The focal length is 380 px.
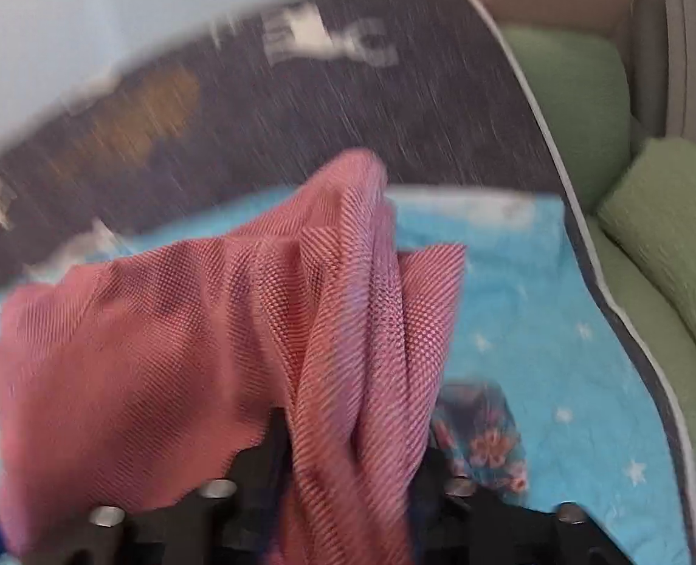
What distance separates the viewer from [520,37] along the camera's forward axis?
22.04 inches

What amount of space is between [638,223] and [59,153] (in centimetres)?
116.7

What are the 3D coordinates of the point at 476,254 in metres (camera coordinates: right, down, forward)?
(0.160, -0.037, 0.451)

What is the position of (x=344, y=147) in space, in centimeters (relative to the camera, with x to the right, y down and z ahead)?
(-0.5, -20.4, 54.3)

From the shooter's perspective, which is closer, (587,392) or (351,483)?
(351,483)

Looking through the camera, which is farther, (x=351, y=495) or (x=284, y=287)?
(x=284, y=287)

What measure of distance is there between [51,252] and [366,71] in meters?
0.649

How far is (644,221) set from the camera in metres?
0.479

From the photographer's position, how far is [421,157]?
20.85 inches

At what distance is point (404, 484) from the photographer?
0.079m

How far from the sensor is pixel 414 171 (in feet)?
1.724

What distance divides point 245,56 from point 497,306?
62.3 centimetres

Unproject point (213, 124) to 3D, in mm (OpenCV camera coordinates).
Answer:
(-230, -278, 583)

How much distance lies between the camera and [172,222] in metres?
0.524

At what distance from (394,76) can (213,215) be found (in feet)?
1.213

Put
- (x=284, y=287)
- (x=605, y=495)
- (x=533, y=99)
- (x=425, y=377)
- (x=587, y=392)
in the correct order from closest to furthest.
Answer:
(x=425, y=377) < (x=284, y=287) < (x=605, y=495) < (x=587, y=392) < (x=533, y=99)

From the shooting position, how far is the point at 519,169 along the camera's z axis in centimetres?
51.2

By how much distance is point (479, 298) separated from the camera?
1.379 ft

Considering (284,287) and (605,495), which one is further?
(605,495)

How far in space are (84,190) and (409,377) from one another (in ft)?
2.485

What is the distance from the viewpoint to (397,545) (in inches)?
2.84

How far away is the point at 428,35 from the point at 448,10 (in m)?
0.100

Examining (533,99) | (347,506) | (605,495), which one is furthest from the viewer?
(533,99)
